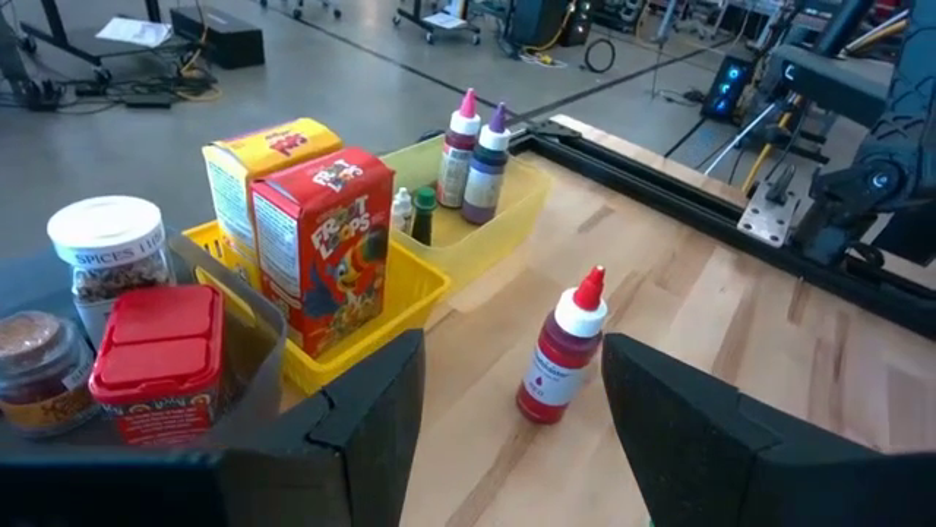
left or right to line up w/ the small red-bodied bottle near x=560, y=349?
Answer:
Right
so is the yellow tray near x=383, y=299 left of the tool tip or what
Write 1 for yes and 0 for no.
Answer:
1
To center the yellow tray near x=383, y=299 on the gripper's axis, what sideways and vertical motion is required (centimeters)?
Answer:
Left by 7.7 centimeters; down by 8.8 centimeters
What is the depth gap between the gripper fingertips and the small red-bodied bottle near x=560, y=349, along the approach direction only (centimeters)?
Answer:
~14.2 centimeters
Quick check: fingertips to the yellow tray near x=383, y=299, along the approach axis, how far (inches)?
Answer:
~9.0 inches
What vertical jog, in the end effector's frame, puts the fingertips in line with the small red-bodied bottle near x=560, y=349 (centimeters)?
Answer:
Down by 8.0 centimeters
